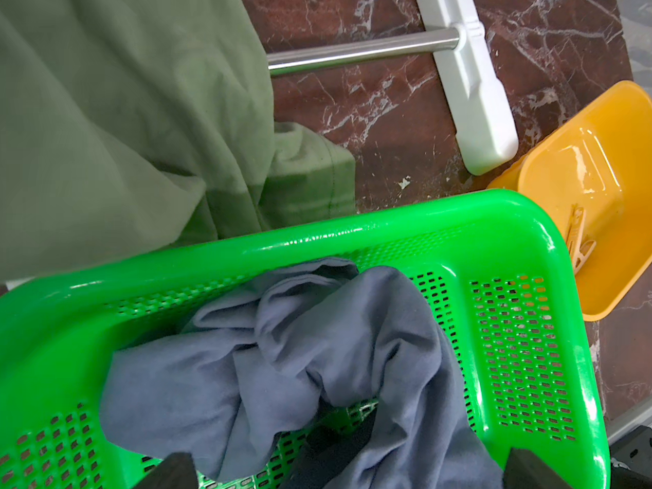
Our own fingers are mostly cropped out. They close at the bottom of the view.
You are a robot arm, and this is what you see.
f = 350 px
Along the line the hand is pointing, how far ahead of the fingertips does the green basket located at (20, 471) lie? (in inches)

1.6 in.

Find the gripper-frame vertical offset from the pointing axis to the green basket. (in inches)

Down by 2.4 in.

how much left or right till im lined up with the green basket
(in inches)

Left by 6.0 in.

